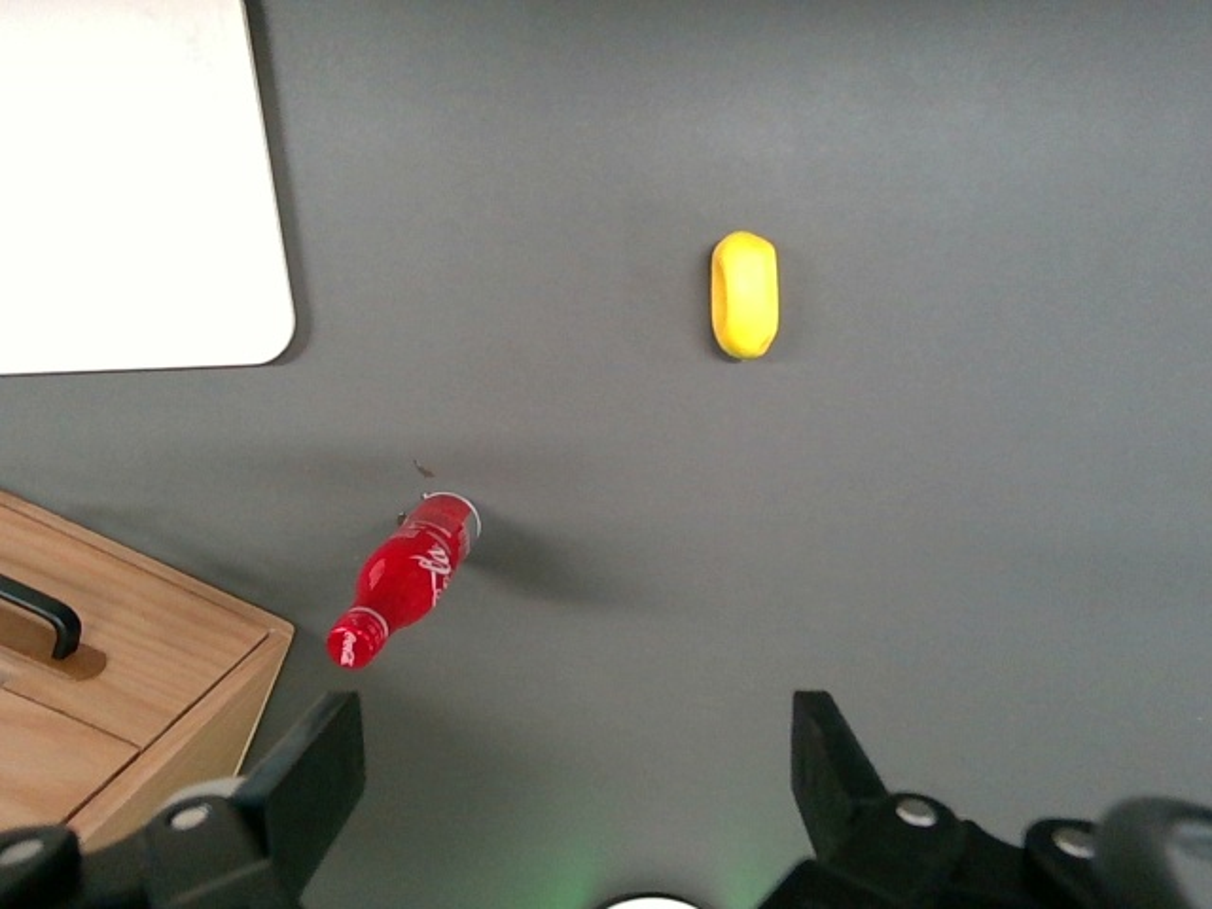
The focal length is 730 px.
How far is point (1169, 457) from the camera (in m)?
0.524
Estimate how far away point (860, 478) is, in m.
0.539
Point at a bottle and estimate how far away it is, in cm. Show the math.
Pixel: (406, 576)
Opposite edges: (374, 556), (430, 606)
Size in the image = sqrt((430 - 374)^2 + (606 - 556)^2) = 75 px
Real size ≈ 4.7 cm
Distance from the camera = focal length * real size / size in the image = 730 * 4.7 / 75 = 45.7 cm
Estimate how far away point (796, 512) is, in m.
0.549
